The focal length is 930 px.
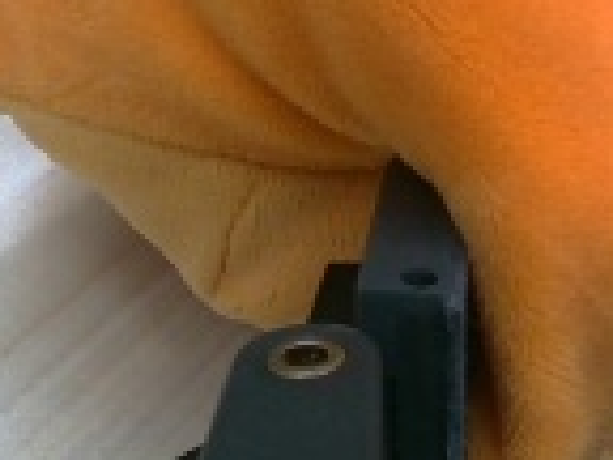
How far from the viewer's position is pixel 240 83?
9.1 centimetres

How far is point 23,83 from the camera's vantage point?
100 millimetres

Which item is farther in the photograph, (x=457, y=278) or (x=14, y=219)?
(x=14, y=219)

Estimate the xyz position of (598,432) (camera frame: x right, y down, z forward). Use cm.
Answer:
(2.7, 1.9, 8.5)

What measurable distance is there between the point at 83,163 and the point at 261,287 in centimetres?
2.5

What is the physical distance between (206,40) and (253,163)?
0.017m

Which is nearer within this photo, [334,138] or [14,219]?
[334,138]

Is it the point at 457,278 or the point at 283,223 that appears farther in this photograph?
the point at 283,223

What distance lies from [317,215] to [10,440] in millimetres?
70

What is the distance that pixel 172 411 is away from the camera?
153mm

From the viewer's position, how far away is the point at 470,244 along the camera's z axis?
8.1 centimetres

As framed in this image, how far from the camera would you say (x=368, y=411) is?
6.5 cm

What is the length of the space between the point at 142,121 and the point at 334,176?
0.067 ft

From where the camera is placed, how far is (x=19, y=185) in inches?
6.64

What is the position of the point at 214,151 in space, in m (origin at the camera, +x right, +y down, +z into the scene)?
(-0.009, -0.008, 0.101)

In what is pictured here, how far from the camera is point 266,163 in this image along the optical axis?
3.99 inches

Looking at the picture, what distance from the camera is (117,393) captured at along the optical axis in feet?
0.502

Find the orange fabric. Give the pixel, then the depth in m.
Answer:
[572, 364], 0.081 m
